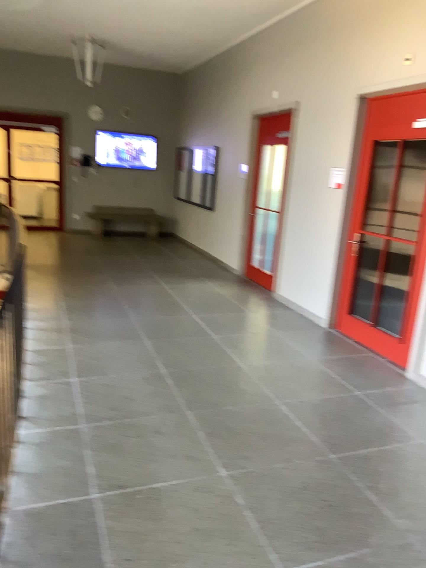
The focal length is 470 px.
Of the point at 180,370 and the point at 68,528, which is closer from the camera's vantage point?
the point at 68,528

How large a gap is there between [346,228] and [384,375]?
1544 mm

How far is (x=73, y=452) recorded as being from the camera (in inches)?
103

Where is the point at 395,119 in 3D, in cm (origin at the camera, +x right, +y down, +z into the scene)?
(163, -140, 420)

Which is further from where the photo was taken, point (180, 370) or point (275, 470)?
point (180, 370)

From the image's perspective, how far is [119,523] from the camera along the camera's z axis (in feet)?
7.07

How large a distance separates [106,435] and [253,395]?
114 cm

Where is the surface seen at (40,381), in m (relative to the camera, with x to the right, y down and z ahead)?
(-1.24, 0.75, 3.39)

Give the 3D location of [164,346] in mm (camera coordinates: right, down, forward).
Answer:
(-432, 616, 4250)

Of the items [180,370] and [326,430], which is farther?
[180,370]

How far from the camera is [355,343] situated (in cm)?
464

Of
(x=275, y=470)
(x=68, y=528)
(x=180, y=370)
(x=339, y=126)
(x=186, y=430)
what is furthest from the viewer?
(x=339, y=126)

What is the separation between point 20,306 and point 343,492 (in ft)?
7.87

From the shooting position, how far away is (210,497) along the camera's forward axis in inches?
93.3

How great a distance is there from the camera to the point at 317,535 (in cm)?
219

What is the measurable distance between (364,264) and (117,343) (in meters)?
2.48

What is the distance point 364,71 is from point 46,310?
387cm

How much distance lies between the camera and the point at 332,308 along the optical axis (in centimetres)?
493

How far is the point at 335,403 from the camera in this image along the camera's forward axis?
3443mm

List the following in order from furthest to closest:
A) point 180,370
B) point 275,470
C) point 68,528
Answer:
point 180,370
point 275,470
point 68,528

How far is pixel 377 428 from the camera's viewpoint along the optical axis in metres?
3.15

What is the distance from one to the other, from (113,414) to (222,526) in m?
1.13

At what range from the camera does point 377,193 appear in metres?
4.41
